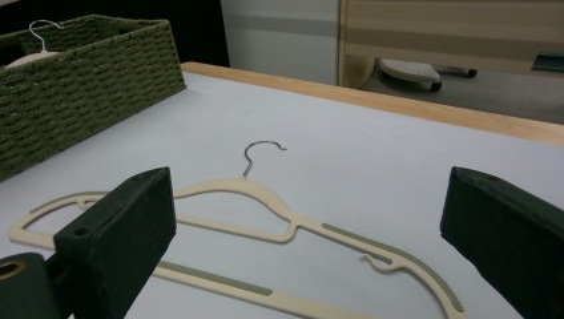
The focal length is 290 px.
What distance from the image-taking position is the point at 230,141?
0.396 m

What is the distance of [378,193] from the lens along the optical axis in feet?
0.971

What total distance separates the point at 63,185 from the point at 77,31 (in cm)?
41.2

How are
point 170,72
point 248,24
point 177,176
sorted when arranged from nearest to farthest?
point 177,176 → point 170,72 → point 248,24

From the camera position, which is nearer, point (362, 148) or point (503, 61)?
point (362, 148)

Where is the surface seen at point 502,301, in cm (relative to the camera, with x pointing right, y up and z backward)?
(15.5, -10.0, -20.2)

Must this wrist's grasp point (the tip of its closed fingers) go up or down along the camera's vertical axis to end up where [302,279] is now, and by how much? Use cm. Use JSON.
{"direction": "down", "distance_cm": 8.9}

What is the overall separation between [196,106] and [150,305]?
13.31 inches

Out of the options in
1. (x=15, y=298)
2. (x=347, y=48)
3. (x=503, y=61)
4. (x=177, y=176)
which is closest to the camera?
(x=15, y=298)

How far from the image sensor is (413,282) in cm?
21.9

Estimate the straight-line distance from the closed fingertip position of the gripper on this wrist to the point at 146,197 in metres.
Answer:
0.057

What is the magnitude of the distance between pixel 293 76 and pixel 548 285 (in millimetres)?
1691

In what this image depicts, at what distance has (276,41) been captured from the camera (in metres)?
1.597

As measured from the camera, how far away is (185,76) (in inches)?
23.99

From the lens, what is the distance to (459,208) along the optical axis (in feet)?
0.267

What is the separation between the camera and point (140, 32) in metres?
0.452

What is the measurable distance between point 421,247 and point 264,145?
8.63 inches

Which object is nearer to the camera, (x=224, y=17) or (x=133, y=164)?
(x=133, y=164)

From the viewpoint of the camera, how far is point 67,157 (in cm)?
39.4

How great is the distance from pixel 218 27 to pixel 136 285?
4.649 feet

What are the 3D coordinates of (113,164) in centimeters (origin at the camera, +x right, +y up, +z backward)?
(-21.9, -0.7, -37.5)

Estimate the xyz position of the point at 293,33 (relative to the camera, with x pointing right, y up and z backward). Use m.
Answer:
(0.062, 0.662, -1.524)

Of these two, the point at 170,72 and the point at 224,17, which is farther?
the point at 224,17

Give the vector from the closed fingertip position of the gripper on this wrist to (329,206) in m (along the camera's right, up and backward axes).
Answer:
(0.038, -0.041, -0.175)

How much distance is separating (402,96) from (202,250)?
1.731 meters

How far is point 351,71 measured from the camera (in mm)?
1644

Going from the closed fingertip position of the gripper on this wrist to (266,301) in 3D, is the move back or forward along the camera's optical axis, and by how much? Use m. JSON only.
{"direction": "forward", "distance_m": 0.103}
